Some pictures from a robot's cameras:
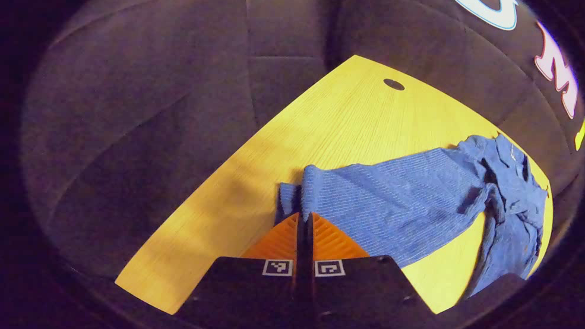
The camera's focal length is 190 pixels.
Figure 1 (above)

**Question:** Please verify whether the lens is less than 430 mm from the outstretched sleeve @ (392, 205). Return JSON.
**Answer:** {"answer": true}

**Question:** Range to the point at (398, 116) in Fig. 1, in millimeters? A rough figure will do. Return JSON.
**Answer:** {"answer_mm": 300}

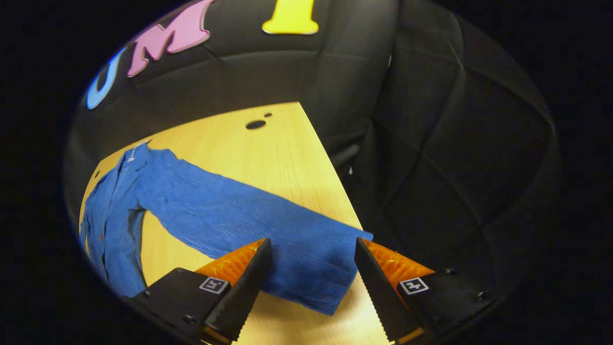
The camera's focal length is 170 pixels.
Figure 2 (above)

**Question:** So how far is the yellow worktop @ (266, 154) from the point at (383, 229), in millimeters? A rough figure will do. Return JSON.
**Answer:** {"answer_mm": 608}

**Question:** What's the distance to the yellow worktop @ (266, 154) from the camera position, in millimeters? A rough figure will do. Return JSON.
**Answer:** {"answer_mm": 293}

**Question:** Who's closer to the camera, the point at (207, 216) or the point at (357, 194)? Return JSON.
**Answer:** {"answer": "point at (207, 216)"}

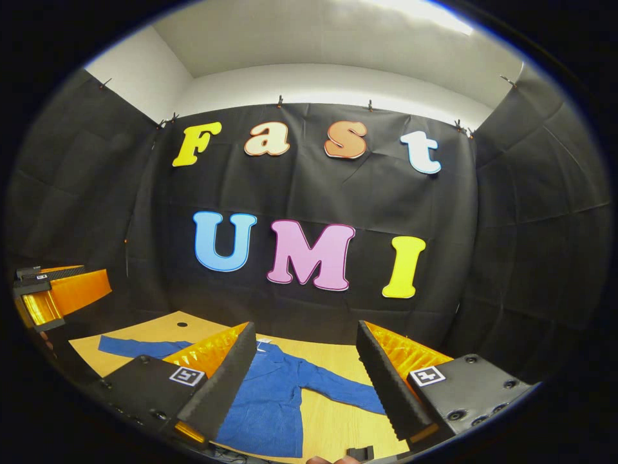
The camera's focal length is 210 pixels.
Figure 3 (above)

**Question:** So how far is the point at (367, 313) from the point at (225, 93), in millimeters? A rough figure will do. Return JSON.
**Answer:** {"answer_mm": 1771}

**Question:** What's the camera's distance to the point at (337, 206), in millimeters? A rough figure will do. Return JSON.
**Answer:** {"answer_mm": 857}

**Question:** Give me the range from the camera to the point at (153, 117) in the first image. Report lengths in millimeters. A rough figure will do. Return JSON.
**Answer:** {"answer_mm": 380}

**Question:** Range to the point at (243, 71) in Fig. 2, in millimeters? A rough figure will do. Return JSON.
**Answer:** {"answer_mm": 396}

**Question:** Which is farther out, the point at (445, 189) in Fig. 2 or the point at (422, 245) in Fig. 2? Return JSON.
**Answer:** {"answer": "point at (422, 245) in Fig. 2"}

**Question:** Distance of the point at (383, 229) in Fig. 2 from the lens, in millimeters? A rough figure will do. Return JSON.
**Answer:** {"answer_mm": 633}

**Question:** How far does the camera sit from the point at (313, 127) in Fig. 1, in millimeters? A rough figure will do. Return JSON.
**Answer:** {"answer_mm": 262}

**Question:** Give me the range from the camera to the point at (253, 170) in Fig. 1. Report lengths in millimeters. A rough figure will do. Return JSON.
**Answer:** {"answer_mm": 211}

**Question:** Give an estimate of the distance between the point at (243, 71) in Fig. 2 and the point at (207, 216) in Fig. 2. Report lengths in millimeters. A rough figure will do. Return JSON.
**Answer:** {"answer_mm": 465}

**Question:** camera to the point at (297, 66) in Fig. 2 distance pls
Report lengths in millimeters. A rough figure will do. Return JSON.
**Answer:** {"answer_mm": 419}

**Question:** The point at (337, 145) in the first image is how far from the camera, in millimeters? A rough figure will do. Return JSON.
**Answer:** {"answer_mm": 245}

